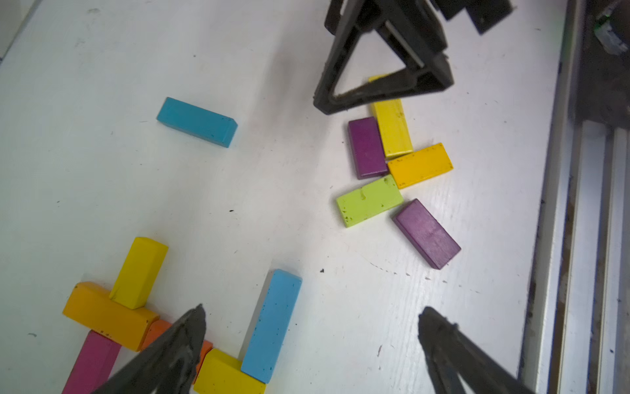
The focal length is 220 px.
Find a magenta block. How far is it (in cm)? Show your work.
Pixel: (416, 222)
Endpoints: (414, 246), (439, 223)
Size in pixels = √((439 − 414)² + (246 − 223)²) = 34 px
True size ≈ 3.2 cm
Distance from the camera = focal length × true size ÷ size in pixels = 220 × 3.2 ÷ 34 = 20.7 cm
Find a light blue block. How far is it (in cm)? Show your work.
Pixel: (191, 119)
Endpoints: (161, 108), (233, 134)
Size in pixels = √((233 − 161)² + (134 − 108)²) = 77 px
True size ≈ 9.2 cm
Distance from the camera = focal length × true size ÷ size in pixels = 220 × 9.2 ÷ 77 = 26.3 cm
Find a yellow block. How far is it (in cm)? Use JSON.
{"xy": [116, 322], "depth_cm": 21.4}
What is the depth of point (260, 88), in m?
0.269
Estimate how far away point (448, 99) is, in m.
0.250
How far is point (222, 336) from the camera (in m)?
0.218
